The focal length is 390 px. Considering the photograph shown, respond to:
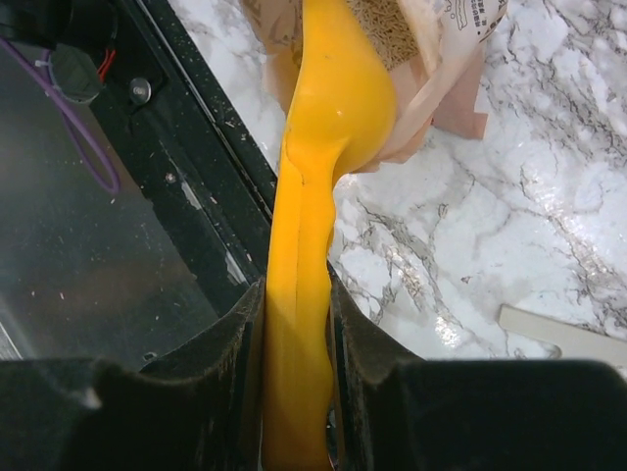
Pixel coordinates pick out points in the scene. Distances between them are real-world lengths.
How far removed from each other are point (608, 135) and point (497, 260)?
13.0 centimetres

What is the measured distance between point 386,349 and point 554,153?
0.309m

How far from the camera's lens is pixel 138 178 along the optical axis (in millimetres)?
458

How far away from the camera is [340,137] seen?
0.150m

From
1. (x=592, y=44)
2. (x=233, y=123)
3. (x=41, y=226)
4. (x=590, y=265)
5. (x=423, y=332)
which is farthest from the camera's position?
(x=41, y=226)

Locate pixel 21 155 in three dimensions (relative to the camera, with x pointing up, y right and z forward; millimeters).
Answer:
(112, -403, 519)

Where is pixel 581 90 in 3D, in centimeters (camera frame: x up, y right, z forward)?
(11.5, 20.9, 29.9)

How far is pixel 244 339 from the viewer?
9.1cm

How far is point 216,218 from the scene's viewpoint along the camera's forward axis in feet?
1.435

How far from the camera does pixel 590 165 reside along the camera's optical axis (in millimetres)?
307

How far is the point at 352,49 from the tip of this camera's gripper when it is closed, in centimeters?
9.7

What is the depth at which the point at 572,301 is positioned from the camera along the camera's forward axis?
0.331 m

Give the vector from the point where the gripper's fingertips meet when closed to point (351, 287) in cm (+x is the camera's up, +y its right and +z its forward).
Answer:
(-3.1, 4.2, 25.0)

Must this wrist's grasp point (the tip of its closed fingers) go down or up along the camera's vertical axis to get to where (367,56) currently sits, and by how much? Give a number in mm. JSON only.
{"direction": "up", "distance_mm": 92}

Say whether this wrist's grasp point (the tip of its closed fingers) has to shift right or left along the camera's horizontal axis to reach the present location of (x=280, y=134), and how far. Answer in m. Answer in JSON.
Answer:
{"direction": "left", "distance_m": 0.030}

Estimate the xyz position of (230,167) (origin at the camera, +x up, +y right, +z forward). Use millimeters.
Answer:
(76, -93, 418)

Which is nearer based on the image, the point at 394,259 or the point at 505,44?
the point at 505,44

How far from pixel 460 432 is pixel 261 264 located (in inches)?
16.02

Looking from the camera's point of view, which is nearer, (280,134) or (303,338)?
(303,338)

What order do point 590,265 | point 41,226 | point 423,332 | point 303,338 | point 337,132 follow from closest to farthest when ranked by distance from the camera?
point 303,338 < point 337,132 < point 590,265 < point 423,332 < point 41,226

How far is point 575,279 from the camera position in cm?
32.7

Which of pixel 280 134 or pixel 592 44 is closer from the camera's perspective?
pixel 592 44

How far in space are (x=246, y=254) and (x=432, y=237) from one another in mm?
202

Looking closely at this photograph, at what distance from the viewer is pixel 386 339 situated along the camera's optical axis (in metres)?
0.090

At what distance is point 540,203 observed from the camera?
32.5cm

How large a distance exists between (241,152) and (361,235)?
0.516 ft
